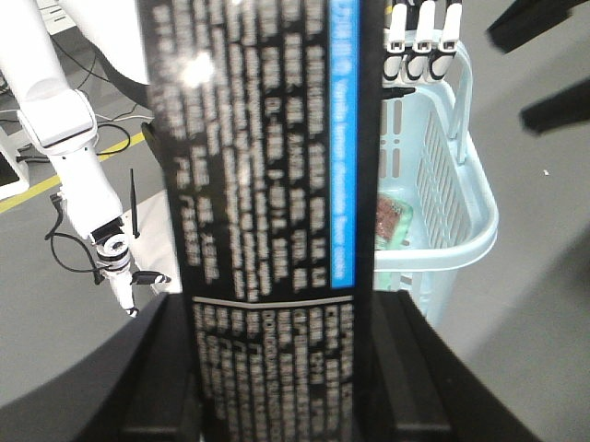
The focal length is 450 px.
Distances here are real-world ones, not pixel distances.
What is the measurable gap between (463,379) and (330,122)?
5.1 cm

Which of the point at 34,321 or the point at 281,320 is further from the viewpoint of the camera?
the point at 34,321

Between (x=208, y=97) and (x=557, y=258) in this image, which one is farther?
(x=557, y=258)

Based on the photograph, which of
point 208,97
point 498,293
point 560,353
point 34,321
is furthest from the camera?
point 34,321

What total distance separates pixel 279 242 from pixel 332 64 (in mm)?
28

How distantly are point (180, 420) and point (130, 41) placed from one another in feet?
2.148

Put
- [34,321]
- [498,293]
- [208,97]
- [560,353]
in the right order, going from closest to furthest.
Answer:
1. [208,97]
2. [560,353]
3. [498,293]
4. [34,321]

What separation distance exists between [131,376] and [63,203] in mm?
815

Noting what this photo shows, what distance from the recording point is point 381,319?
9.4 cm

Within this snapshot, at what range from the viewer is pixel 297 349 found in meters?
0.079

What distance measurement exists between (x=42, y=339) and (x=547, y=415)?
1.362 metres

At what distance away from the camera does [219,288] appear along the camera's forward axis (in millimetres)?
76

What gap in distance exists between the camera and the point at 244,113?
0.217 feet

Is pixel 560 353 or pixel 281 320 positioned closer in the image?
pixel 281 320

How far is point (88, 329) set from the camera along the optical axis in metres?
1.375

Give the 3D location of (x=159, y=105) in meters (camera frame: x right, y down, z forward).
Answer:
(-0.018, -0.014, 0.068)

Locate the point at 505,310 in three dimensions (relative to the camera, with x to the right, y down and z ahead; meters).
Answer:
(0.600, 0.301, 1.237)

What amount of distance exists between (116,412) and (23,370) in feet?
4.926

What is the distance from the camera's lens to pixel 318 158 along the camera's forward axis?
0.220 ft

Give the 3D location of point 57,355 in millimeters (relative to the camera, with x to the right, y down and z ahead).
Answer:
(-655, 454, 1329)

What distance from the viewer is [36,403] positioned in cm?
6.9

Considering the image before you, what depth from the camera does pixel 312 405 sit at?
0.085 metres

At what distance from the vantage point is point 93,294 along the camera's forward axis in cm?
145.8
